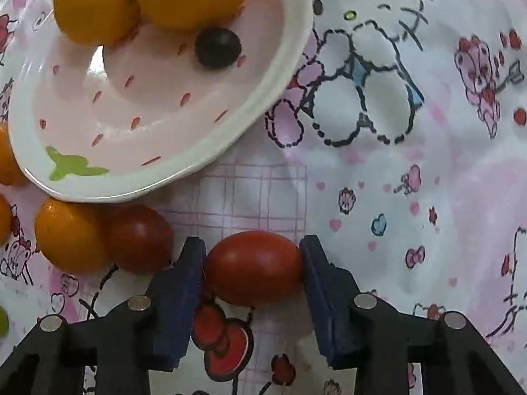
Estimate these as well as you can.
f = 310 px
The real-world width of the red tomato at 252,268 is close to 3.7 centimeters.
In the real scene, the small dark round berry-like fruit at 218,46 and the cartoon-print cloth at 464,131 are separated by 12.8 centimeters, point to point.
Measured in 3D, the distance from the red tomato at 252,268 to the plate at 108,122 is 11.8 centimeters.
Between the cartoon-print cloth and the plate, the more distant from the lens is the plate.
